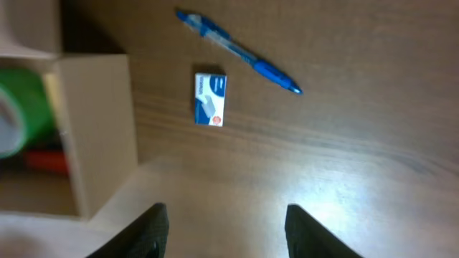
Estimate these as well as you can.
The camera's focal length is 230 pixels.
Projected onto the approach axis, the distance from the fingertips to the blue pen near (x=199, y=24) comes to 6.7 inches.
Centering the claw on the blue pen means moving it 1.1 inches left and 2.7 inches up.
The gap from the gripper tips to the green tape roll is around 9.6 inches.
